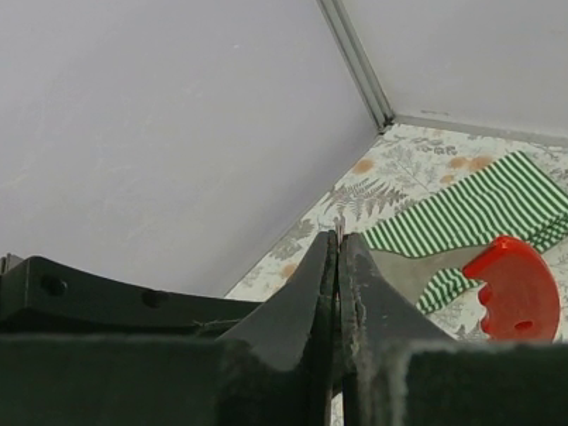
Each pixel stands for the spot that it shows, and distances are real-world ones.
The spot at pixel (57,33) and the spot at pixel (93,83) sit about 7.7 centimetres from each other.
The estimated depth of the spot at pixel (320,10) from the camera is 93.4 centimetres.
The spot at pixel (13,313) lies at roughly 16.6 centimetres from the camera.
